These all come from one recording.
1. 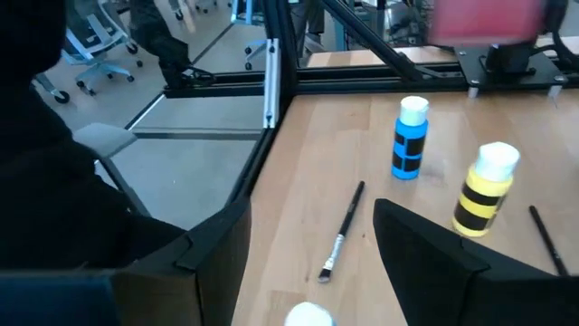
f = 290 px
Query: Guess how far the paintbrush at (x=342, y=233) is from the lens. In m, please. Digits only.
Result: 0.312
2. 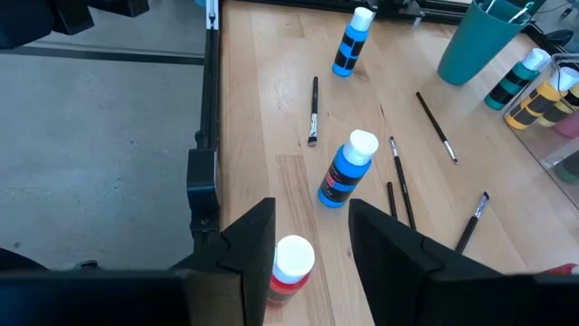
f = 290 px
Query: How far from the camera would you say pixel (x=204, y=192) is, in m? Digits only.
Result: 0.258
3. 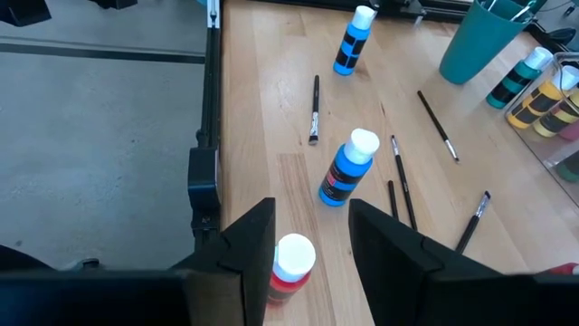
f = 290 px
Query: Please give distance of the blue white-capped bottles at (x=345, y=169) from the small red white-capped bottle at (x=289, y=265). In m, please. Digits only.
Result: 0.121
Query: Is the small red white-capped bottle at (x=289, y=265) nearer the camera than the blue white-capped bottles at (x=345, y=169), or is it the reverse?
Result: small red white-capped bottle
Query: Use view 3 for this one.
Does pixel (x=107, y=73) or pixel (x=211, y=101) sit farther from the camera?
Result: pixel (x=107, y=73)
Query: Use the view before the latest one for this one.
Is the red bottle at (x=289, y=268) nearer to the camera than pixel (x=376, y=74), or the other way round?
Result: red bottle at (x=289, y=268)
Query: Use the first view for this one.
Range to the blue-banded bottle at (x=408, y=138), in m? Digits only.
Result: 0.320
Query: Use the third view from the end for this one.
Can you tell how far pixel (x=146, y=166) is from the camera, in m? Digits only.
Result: 1.835
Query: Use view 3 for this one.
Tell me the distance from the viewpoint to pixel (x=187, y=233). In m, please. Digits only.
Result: 1.078
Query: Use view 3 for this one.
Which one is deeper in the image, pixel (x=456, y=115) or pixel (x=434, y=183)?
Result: pixel (x=456, y=115)
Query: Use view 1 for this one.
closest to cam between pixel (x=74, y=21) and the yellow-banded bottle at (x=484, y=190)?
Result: yellow-banded bottle at (x=484, y=190)
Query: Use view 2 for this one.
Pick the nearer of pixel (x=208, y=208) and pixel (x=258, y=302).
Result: pixel (x=258, y=302)
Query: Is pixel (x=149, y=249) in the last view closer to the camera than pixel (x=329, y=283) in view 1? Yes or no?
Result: No.
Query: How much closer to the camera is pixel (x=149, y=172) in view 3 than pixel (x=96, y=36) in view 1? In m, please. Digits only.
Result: 1.503
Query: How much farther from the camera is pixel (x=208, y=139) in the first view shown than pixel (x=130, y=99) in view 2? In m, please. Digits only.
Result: 0.516
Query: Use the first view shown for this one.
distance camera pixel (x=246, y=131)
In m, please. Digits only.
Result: 1.931
